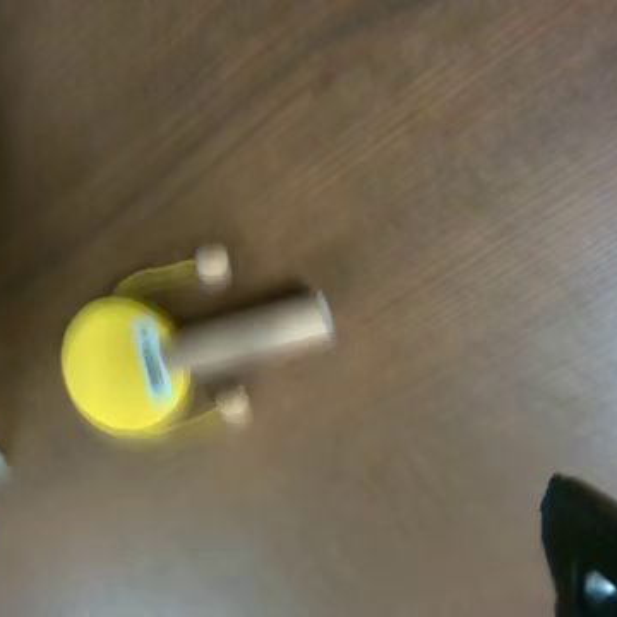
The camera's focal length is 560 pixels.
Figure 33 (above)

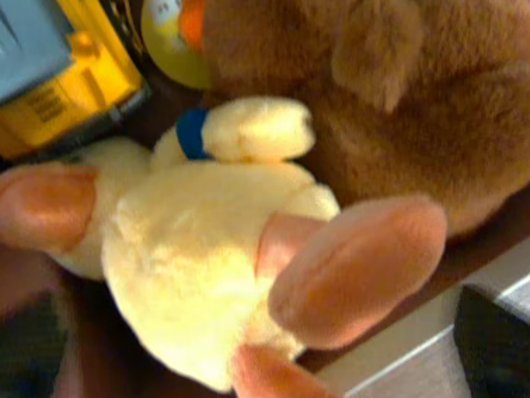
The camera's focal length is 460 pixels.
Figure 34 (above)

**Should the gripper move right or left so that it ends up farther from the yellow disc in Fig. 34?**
right

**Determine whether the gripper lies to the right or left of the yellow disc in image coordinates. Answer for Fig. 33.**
right

